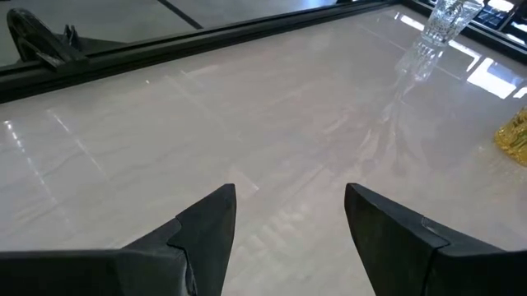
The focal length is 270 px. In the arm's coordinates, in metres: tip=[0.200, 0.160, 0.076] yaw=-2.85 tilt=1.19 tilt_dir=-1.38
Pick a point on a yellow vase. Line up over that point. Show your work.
Yellow vase: at (511, 135)
Spot straight below the gripper: (253, 274)
Gap right in the image ≈ 0.289 m
Gap up in the image ≈ 0.168 m
Image right, in the arm's axes = (cos(yaw), sin(yaw)) = (cos(-2.85), sin(-2.85)) = (-0.958, -0.287)
Image up, in the arm's axes = (-sin(yaw), cos(yaw)) = (0.287, -0.958)
Move = gap right · image right + gap up · image up = 0.289 · (-0.958, -0.287) + 0.168 · (0.287, -0.958) = (-0.229, -0.244) m
Target = tip + move = (0.200, 0.160) + (-0.229, -0.244) = (-0.029, -0.084) m
Length of the move = √((-0.229)² + (-0.244)²) = 0.335 m
Lined up to begin with (within 0.02 m)? 0.335 ≥ 0.02, so no
